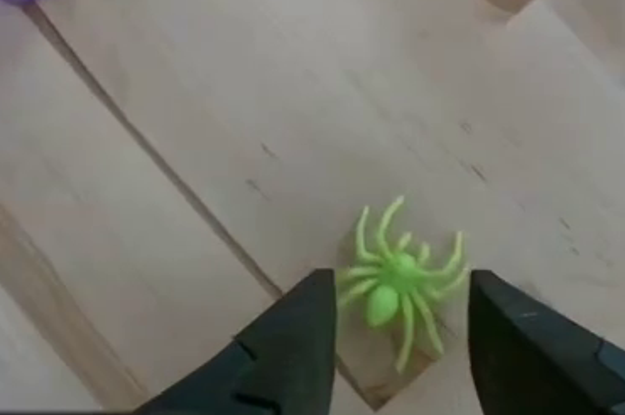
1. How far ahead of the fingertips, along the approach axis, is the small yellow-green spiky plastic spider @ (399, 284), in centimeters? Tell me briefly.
I'd say 0.8 centimeters.
